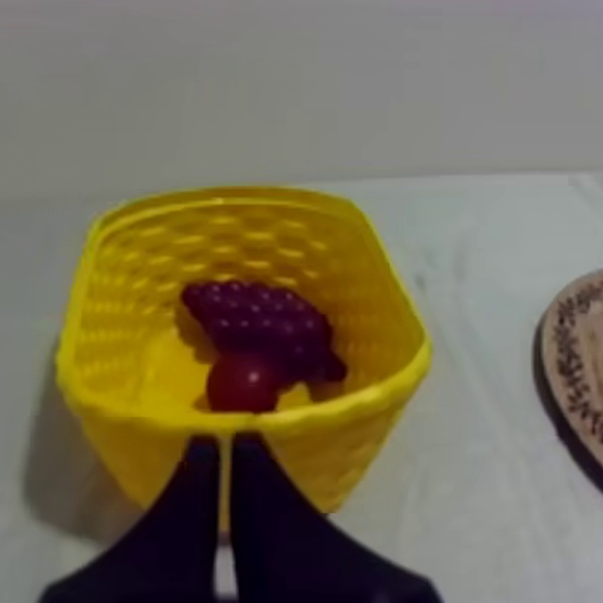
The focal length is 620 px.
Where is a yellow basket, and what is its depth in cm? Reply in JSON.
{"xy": [291, 238], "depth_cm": 43.3}
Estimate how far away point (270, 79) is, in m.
0.611
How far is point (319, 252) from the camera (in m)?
0.424
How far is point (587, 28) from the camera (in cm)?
55.7
